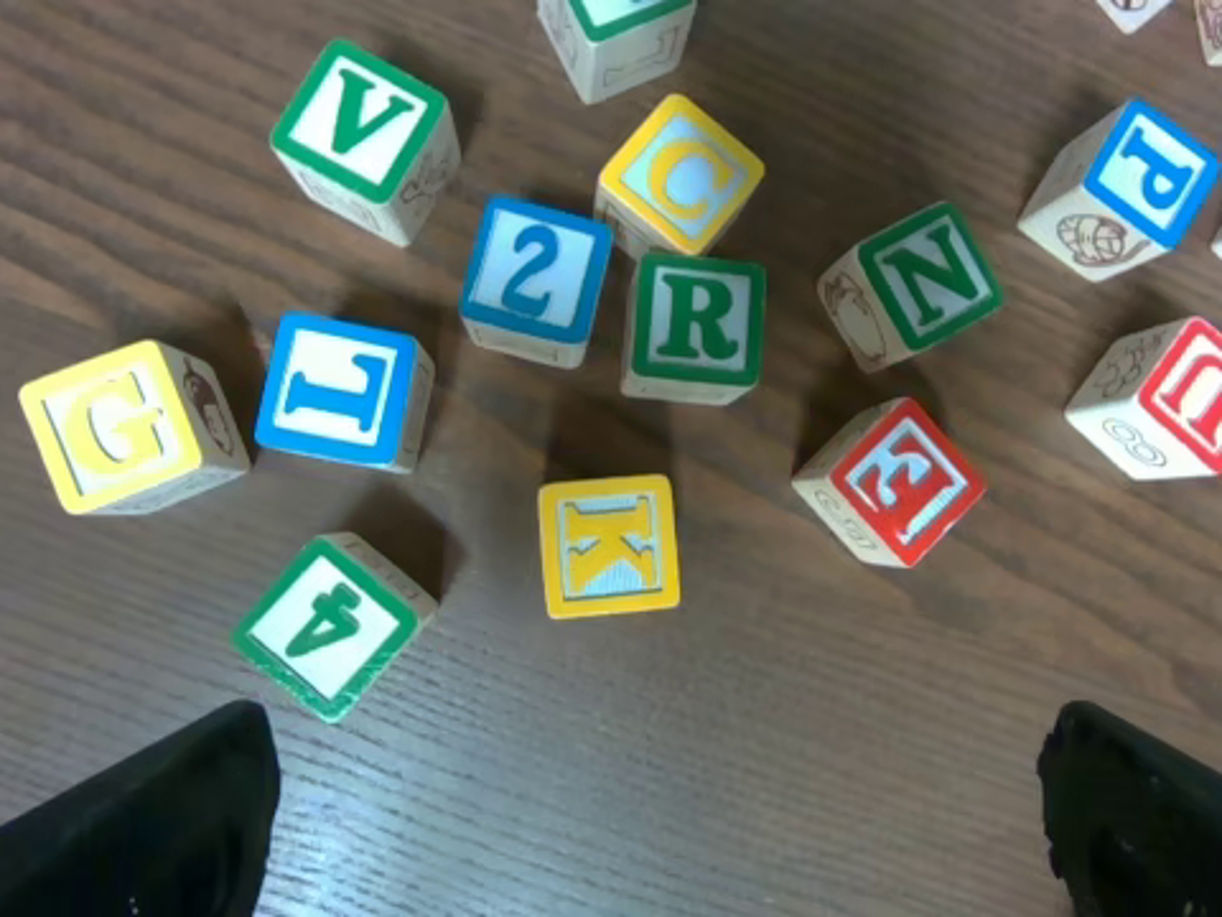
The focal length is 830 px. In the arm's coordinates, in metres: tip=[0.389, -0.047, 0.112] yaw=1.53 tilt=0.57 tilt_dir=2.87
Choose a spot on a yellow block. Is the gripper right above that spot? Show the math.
Yellow block: at (609, 548)
Spot straight below the gripper: (581, 633)
Offset right in the image: about 0.004 m
Offset up in the image: about 0.022 m
Image right, in the arm's axes = (cos(yaw), sin(yaw)) = (cos(1.53), sin(1.53)) = (0.041, 0.999)
Image up, in the arm's axes = (-sin(yaw), cos(yaw)) = (-0.999, 0.041)
Move = offset right * image right + offset up * image up = 0.004 * (0.041, 0.999) + 0.022 * (-0.999, 0.041) = (-0.022, 0.005) m
Goal = tip + move = (0.389, -0.047) + (-0.022, 0.005) = (0.367, -0.042) m
Length of the move = sqrt((-0.022)^2 + 0.005^2) = 0.023 m
Lined up (within 0.02 m)? 0.023 >= 0.02, so no
